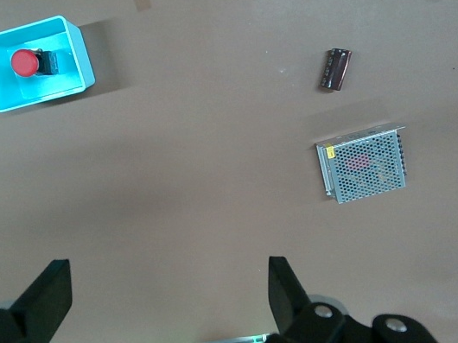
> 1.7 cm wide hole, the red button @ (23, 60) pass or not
No.
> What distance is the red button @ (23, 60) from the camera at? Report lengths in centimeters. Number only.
46.8
